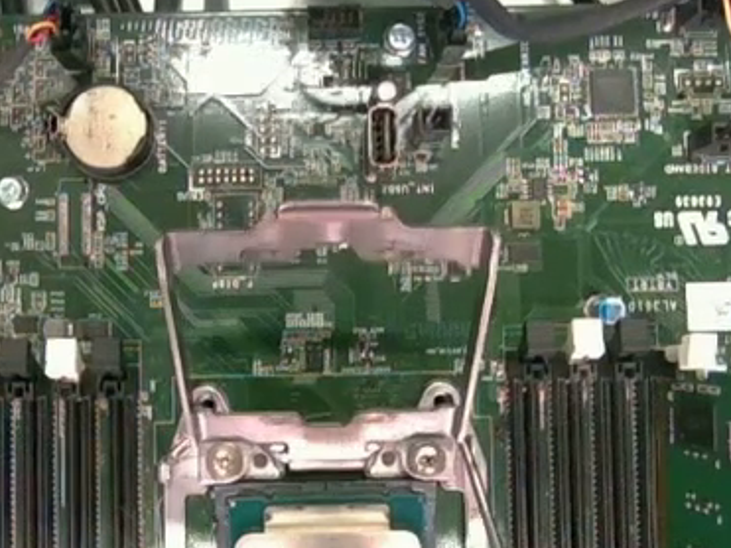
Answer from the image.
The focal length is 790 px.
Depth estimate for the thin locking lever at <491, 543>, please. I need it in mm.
183 millimeters
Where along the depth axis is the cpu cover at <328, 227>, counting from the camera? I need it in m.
0.187 meters
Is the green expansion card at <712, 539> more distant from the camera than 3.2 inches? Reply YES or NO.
YES
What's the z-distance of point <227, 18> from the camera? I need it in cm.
19.1 centimeters
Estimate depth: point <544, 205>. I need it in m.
0.193 meters
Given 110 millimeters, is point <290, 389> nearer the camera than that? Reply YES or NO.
NO
